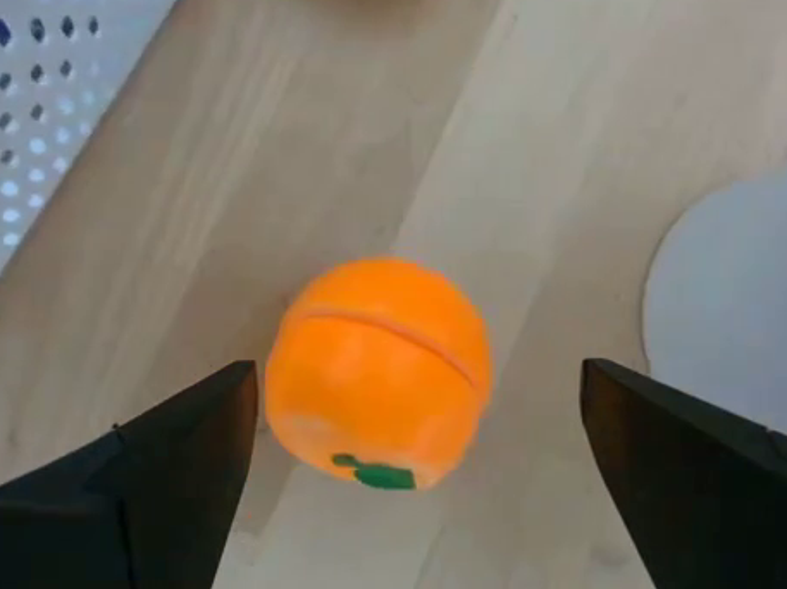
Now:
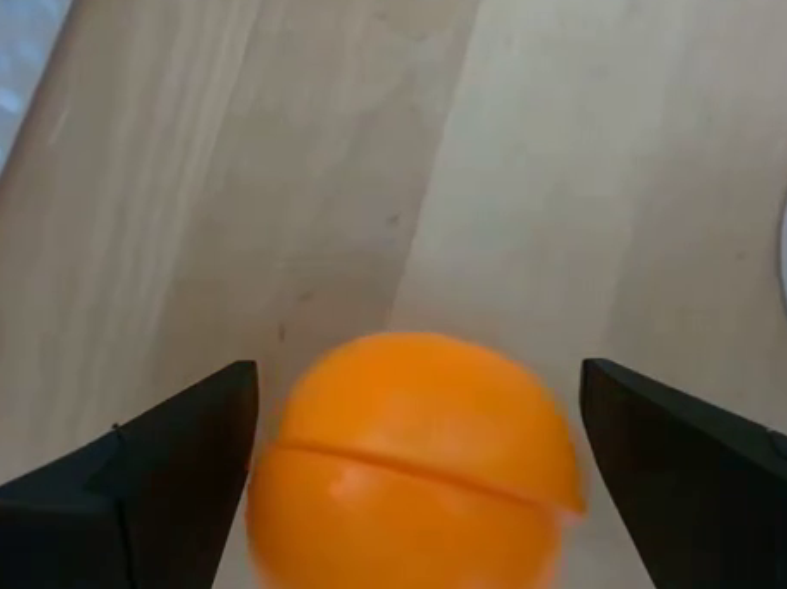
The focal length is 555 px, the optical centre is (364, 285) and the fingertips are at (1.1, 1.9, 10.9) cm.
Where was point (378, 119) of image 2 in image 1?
[378, 155]
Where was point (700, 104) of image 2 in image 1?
[607, 179]
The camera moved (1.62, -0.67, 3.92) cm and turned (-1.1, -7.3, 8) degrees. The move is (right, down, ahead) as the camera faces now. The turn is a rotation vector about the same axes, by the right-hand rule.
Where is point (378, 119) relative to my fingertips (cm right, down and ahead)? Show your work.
Same point in image 1: (378, 155)
Lens distortion: small
Corrected for the turn = (378, 155) rotated by (1.1, 7.3, -8) degrees = (430, 137)
Parallax in x = 430 − 378 = 52 px
Pixels from centre = 430 − 364 = 66 px
Depth = (focal length × move right − pixels from centre × move ahead) / parallax = (555 × 1.62 − 66 × 3.92) / 52 = (899.1 − 258.72) / 52 = 640.38 / 52 = 12.3 cm
Right of the camera = (x − centre x) × depth / focal length = (378 − 364) × 12.3 / 555 = 0.3 cm
Down from the camera = (y − centre y) × depth / focal length = (119 − 285) × 12.3 / 555 = -3.7 cm
From the fingertips = (right, down, depth) − fingertips = (0.3, -3.7, 12.3) − (1.1, 1.9, 10.9) = (-0.8, -5.6, 1.4) cm
Is that point where the fingertips would close? no
